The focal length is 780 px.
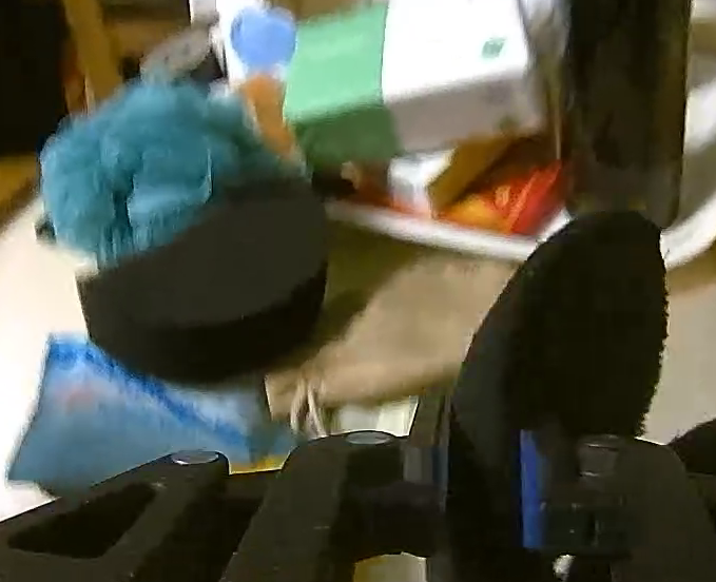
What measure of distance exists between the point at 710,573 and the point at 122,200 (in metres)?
0.358

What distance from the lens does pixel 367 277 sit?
1.294 feet

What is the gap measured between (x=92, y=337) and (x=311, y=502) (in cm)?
29.1

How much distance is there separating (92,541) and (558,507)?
0.053 metres

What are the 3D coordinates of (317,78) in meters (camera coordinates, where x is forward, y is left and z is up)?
(0.409, 0.023, 0.112)

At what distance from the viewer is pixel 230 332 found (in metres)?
0.324

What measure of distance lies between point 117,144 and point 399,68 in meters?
0.147

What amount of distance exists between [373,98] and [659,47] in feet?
0.471

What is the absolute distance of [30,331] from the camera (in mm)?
450

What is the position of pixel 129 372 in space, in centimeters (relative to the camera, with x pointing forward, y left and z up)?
(34.5, 10.3, -3.7)

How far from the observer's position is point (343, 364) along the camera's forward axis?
0.336 metres

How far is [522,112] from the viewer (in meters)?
0.388

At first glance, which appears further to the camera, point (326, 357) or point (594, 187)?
point (594, 187)

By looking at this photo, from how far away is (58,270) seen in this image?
0.484 m

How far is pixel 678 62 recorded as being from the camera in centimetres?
32.3

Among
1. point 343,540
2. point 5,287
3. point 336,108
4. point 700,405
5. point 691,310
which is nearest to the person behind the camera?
point 343,540

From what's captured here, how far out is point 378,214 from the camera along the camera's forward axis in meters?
0.423

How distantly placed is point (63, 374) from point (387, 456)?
281 mm

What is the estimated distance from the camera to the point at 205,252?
0.349 meters

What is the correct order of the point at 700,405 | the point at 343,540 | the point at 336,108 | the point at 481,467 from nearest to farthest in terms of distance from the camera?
the point at 343,540 < the point at 481,467 < the point at 700,405 < the point at 336,108

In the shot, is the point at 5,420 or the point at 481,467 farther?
the point at 5,420

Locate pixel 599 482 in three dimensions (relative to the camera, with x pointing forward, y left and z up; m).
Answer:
(0.091, -0.028, -0.024)

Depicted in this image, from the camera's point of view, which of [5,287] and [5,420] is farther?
[5,287]
